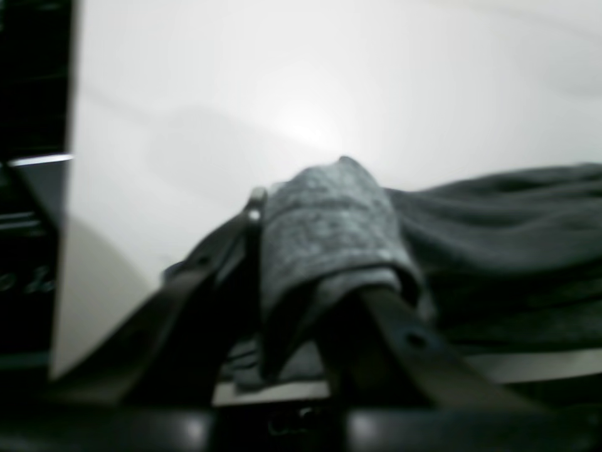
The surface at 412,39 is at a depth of 40.8 centimeters.
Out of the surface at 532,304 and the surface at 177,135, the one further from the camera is the surface at 177,135.
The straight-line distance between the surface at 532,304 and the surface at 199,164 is 33.6 centimeters.
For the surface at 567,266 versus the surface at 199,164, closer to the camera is the surface at 567,266.
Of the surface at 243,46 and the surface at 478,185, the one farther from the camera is the surface at 243,46.
